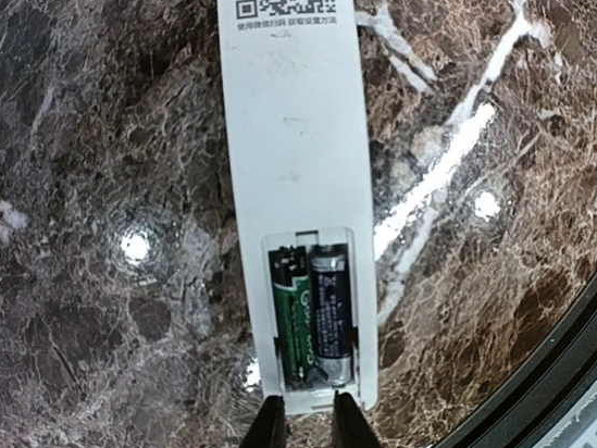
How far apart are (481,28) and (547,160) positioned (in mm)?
53

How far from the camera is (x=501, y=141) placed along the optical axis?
0.113m

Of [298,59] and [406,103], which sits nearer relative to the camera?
[298,59]

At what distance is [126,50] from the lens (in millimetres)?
102

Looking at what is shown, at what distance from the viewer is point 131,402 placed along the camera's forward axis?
0.419 ft

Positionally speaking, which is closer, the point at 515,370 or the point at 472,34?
the point at 472,34

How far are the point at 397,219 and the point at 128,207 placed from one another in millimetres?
87

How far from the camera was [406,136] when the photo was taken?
0.366ft

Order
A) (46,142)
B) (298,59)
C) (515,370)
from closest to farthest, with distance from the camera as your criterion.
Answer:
(298,59) → (46,142) → (515,370)

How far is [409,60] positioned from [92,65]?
0.337 ft

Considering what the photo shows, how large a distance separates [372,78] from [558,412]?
0.591 feet

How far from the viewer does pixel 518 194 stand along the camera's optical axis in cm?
11.7

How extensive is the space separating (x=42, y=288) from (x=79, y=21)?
0.097m

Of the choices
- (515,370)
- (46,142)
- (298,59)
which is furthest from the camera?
(515,370)

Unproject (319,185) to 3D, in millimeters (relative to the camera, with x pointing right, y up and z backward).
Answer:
(5, 10, -93)

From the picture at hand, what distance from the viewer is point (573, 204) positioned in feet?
0.391

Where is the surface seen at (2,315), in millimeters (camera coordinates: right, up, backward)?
(-123, -39, -119)

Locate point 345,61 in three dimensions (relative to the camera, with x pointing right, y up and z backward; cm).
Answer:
(1.2, 4.0, -8.6)

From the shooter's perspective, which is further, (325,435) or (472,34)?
(325,435)

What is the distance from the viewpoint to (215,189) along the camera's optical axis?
0.112 meters

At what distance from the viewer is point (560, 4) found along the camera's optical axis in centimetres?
10.3

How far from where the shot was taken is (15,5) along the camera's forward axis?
3.72 inches

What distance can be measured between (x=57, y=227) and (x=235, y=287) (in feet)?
0.221
